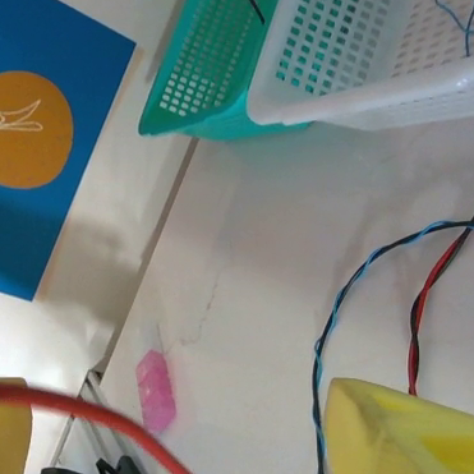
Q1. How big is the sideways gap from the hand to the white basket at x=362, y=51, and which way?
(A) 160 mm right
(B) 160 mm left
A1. A

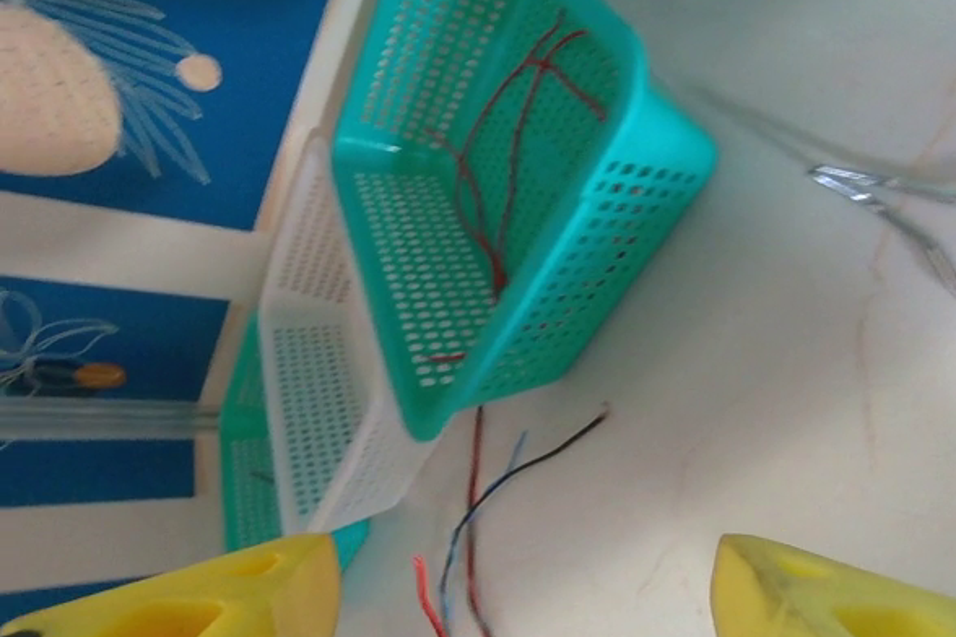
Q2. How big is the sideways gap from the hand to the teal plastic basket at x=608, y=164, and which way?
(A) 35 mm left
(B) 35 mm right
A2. B

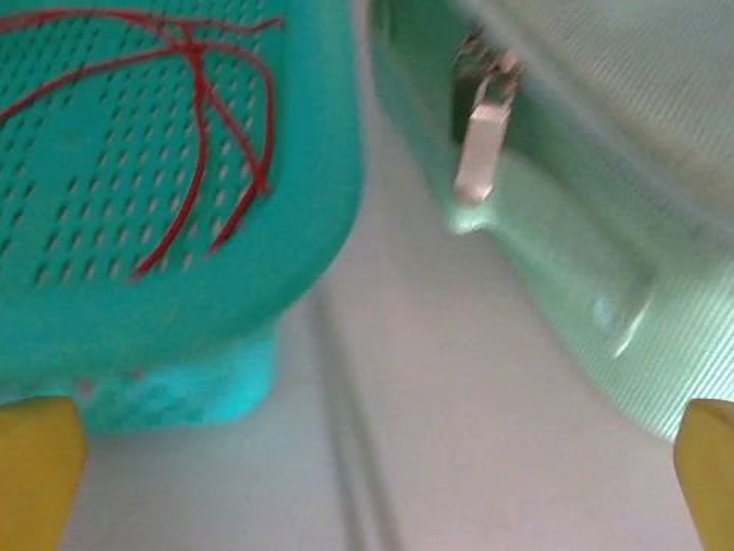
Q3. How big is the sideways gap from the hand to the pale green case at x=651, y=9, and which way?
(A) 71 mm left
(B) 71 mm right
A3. B

